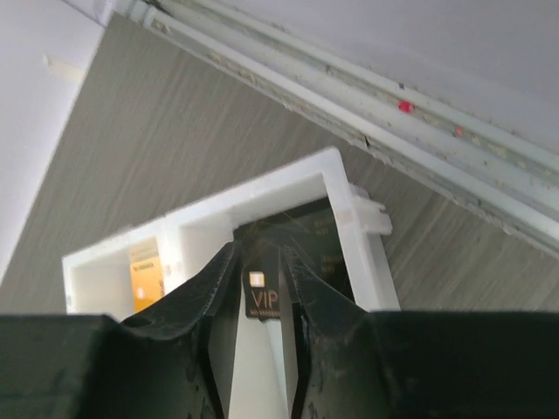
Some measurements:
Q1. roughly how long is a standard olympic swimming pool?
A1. 50 metres

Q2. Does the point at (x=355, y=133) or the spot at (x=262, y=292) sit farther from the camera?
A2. the point at (x=355, y=133)

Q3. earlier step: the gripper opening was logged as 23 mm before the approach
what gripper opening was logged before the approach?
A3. 23 mm

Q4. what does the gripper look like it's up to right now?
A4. it seems to be reaching toward a dark flat item in a white container, maybe to pick it up.

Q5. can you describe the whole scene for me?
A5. two dark gripper fingers reach in from the bottom over a white container with separate compartments, one holding a dark flat item and another something orange. the container sits on a grey-brown surface with a streaky grain. a pale rail or track with a small red spot runs diagonally across the upper right.

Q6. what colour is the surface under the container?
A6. greyish brown

